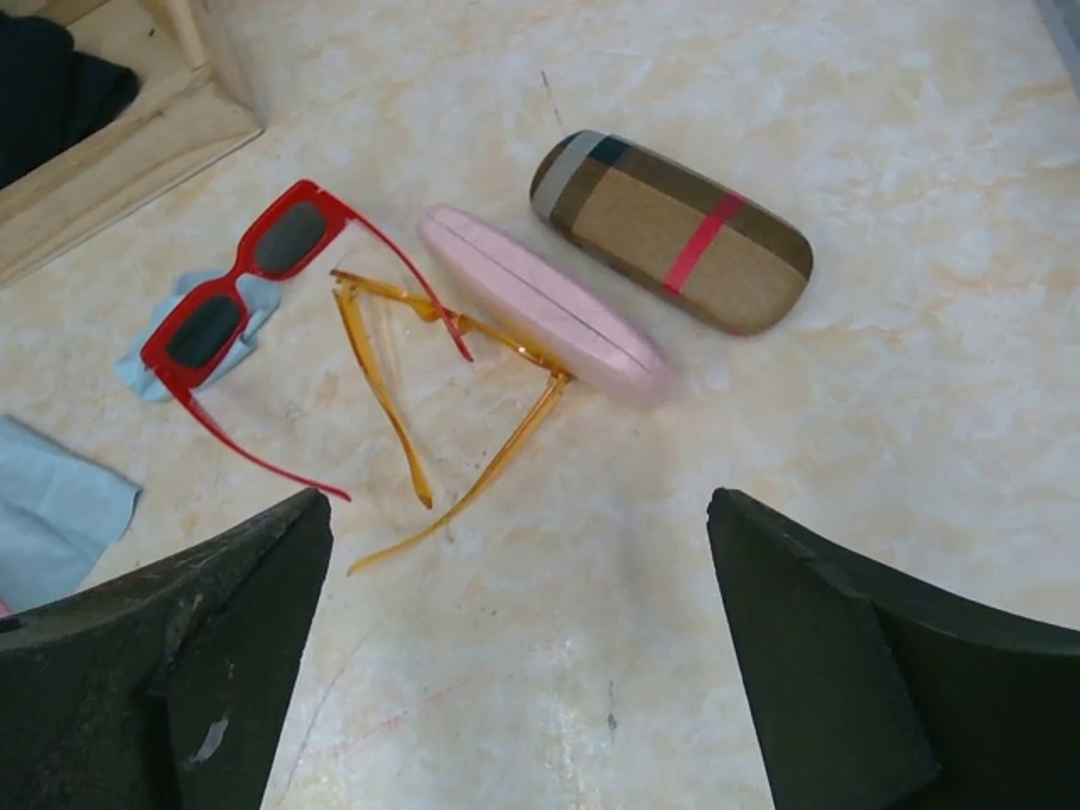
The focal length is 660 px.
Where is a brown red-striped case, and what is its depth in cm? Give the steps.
Location: (677, 232)
Edge pixels: (546, 156), (795, 300)
Span in the image = √((795 - 546)² + (300 - 156)²) = 288 px
True span ≈ 15.5 cm
Depth = focal length × true span / span in the image = 660 × 15.5 / 288 = 35.5 cm
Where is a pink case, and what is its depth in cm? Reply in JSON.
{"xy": [601, 350], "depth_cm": 29.3}
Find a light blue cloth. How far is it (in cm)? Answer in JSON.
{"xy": [64, 507], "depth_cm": 40.6}
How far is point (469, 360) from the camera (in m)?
0.35
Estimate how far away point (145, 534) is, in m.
0.39
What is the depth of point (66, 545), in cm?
39.8
